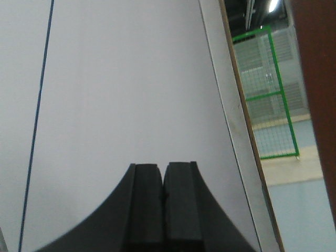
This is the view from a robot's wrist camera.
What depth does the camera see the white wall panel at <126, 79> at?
The z-distance from the camera to the white wall panel at <126, 79> is 56.6 centimeters.
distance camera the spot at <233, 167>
In this image, the depth of the spot at <233, 167> is roughly 49.6 centimeters.
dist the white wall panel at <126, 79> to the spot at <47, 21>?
The distance of the white wall panel at <126, 79> from the spot at <47, 21> is about 25.7 centimeters.
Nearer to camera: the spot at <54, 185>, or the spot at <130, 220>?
Of the spot at <54, 185> and the spot at <130, 220>, the lower depth value goes to the spot at <130, 220>.
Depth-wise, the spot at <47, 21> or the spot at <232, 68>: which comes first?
Weighing the spot at <47, 21> against the spot at <232, 68> for camera distance, the nearer is the spot at <232, 68>.
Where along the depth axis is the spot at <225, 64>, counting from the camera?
In camera coordinates, the spot at <225, 64> has a depth of 50.3 centimeters.
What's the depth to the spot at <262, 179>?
In this image, the depth of the spot at <262, 179> is roughly 48.5 centimeters.
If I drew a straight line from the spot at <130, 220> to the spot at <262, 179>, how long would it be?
The actual distance between the spot at <130, 220> and the spot at <262, 179> is close to 46.4 centimeters.
